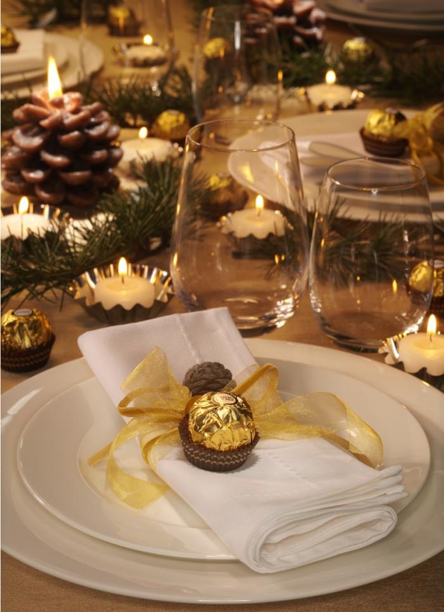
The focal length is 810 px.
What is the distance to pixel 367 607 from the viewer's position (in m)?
0.41

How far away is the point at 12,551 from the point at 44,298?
0.37m

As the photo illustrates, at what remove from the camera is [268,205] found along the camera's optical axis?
582 millimetres

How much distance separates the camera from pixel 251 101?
3.49ft

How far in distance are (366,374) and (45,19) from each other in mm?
1346

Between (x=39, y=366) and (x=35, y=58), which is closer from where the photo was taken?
(x=39, y=366)

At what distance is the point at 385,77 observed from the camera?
1.29m

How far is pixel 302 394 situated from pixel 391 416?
0.06 metres

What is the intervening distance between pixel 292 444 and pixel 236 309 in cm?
19

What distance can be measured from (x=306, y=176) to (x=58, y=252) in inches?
10.9

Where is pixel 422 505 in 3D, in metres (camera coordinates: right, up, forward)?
(0.11, -0.11, 0.44)

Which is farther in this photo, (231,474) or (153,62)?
(153,62)

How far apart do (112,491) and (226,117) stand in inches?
28.2

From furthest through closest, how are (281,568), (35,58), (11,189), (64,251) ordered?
(35,58) → (11,189) → (64,251) → (281,568)

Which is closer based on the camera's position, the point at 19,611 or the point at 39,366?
the point at 19,611

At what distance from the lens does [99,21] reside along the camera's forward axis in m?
1.10

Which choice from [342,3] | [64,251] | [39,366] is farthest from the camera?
[342,3]

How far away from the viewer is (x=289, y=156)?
574 mm

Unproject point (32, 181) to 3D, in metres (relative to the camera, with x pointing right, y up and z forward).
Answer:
(-0.22, 0.14, 0.93)

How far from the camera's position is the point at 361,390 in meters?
0.54

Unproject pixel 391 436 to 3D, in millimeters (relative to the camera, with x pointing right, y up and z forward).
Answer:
(102, -79, 491)

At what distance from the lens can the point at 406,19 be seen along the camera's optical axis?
1.48 meters

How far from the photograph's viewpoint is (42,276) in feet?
2.45
